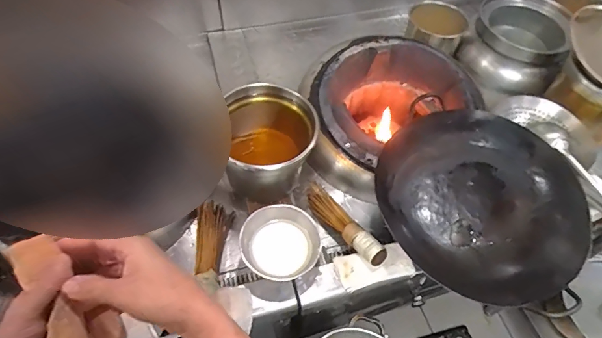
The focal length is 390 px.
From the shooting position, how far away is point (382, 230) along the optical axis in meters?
1.004

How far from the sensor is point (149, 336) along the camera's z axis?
0.759 meters

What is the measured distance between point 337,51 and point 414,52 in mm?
232

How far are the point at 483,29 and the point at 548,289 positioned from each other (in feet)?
3.092

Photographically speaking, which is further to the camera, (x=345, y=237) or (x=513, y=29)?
(x=513, y=29)

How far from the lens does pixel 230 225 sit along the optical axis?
0.993m

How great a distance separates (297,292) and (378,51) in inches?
29.21

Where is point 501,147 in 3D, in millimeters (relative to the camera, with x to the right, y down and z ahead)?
(494, -52, 957)

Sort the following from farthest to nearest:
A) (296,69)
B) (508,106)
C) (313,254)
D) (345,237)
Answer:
(296,69)
(508,106)
(345,237)
(313,254)

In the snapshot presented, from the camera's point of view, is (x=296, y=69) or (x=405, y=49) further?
(x=296, y=69)

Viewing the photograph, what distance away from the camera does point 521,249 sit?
840mm

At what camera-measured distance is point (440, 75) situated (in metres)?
1.155

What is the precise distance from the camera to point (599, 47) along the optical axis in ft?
3.387

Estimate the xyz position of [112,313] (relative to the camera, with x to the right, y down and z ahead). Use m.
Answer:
(-0.199, 0.153, 0.411)

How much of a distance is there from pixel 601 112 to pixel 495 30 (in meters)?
0.465

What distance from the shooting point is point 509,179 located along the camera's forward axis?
0.959 metres

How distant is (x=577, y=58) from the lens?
41.40 inches

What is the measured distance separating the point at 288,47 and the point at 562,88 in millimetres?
862

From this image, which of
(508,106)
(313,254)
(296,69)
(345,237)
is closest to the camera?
(313,254)

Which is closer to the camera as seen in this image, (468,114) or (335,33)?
(468,114)

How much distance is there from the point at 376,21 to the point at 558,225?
96.2cm

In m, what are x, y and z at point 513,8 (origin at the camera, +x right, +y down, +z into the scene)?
(0.723, -0.544, 1.319)

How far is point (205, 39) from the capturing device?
1355 mm
